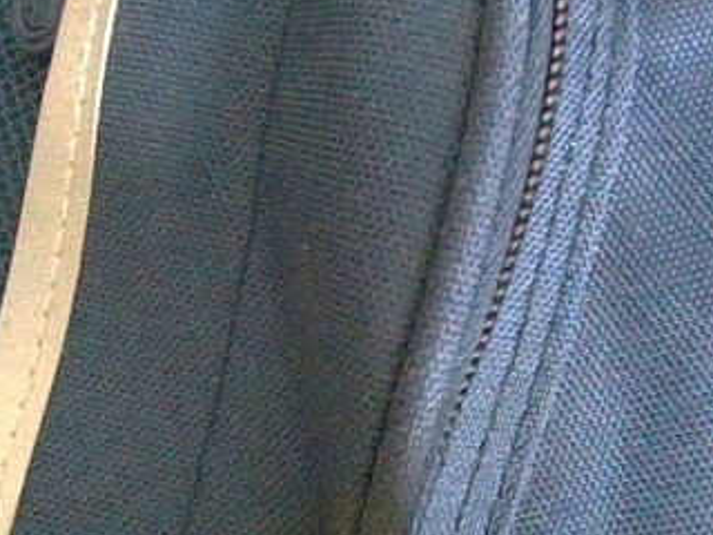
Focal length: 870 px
Report the depth value at the spot at pixel (x=395, y=513).
[A] 83mm [B] 152mm [C] 46mm [D] 25mm
[A]

Report the depth value at the spot at pixel (x=511, y=65).
[A] 295mm [B] 560mm [C] 155mm [D] 82mm
[D]

Report the depth value at the spot at pixel (x=190, y=34).
[A] 147mm [B] 102mm
[B]

Report the depth value at the spot at pixel (x=469, y=76).
[A] 144mm [B] 84mm
[B]

Report the depth value at the spot at pixel (x=226, y=132).
[A] 103mm [B] 47mm
[A]

Report the depth value at the spot at pixel (x=243, y=290).
[A] 194mm [B] 102mm
[B]

